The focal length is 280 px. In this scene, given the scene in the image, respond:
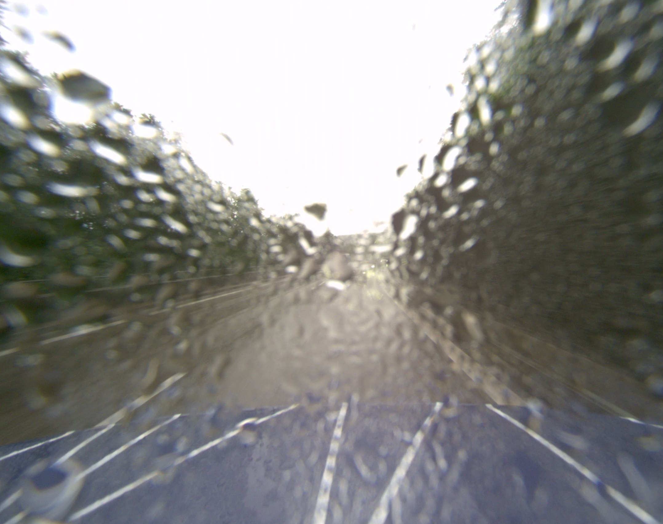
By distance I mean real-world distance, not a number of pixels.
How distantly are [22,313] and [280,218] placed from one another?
45458 millimetres

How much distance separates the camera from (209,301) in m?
12.7

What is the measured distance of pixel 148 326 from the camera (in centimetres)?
805

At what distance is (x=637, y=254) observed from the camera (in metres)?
3.09

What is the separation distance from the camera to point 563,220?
14.4 feet

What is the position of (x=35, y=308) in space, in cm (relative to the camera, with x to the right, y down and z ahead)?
(-748, 117, 749)

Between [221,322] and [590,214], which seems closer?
[590,214]

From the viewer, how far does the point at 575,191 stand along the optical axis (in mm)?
4266

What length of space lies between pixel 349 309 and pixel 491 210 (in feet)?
16.9

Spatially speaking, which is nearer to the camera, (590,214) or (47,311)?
(590,214)

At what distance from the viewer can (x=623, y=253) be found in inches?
129

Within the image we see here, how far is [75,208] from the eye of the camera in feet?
83.6

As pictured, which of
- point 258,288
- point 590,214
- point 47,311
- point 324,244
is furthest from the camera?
point 324,244

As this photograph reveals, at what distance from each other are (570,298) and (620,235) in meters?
1.05

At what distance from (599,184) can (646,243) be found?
4.32 ft

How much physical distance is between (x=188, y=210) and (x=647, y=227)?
1165 inches

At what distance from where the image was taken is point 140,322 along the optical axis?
871 cm

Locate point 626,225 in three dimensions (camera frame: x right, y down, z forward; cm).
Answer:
(377, -46, 338)

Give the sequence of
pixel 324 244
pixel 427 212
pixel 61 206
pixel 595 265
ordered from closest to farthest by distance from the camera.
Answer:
pixel 595 265 → pixel 427 212 → pixel 61 206 → pixel 324 244

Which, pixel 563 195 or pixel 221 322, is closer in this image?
pixel 563 195

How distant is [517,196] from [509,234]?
3.01ft

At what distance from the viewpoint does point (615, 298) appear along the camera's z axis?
323cm

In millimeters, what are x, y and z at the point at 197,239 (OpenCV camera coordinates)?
(-14334, -2431, 30835)
